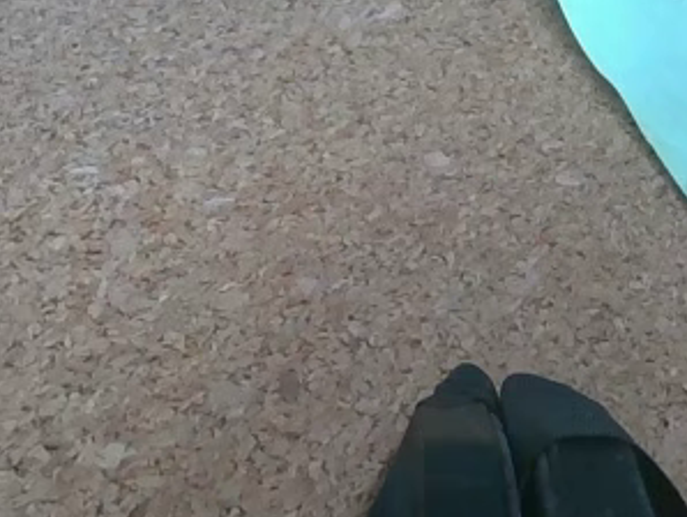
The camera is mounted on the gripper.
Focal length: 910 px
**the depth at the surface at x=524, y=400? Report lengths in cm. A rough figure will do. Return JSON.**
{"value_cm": 9}

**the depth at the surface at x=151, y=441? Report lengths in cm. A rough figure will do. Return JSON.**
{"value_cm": 10}

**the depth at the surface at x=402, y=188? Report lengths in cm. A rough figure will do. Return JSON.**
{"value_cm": 13}

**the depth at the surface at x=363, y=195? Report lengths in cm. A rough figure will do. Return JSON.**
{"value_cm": 13}

